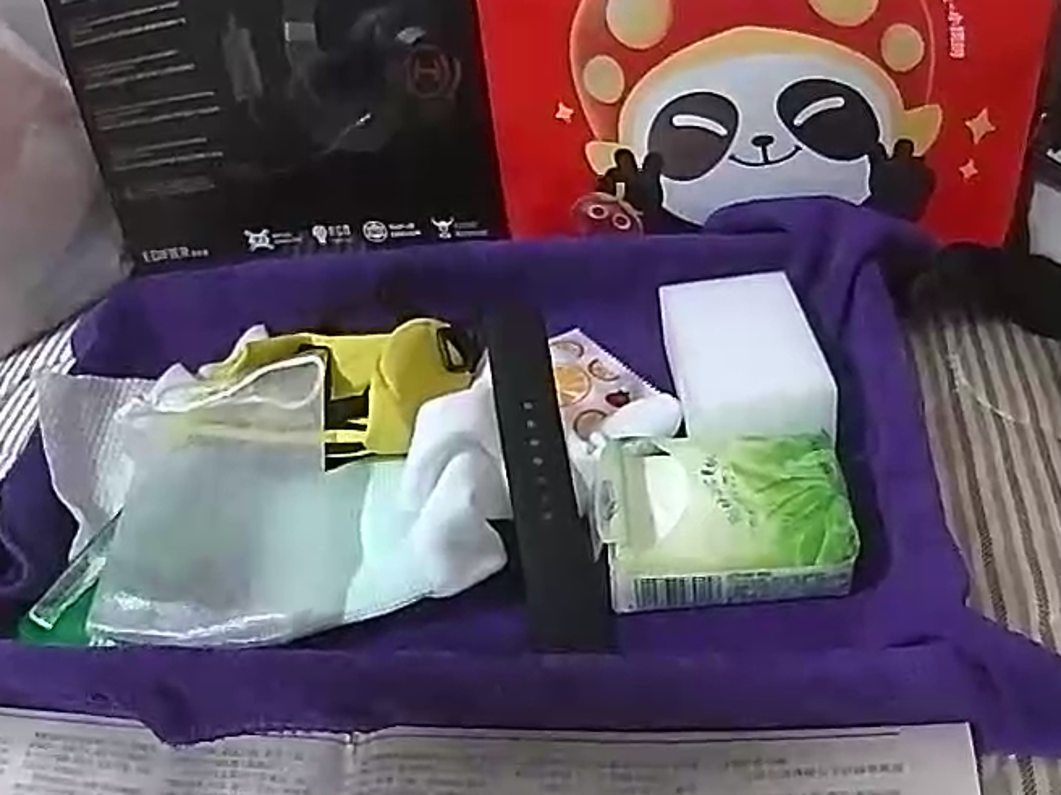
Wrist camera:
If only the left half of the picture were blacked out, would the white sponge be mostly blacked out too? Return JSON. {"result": "no"}
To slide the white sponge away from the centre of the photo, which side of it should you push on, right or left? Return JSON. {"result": "left"}
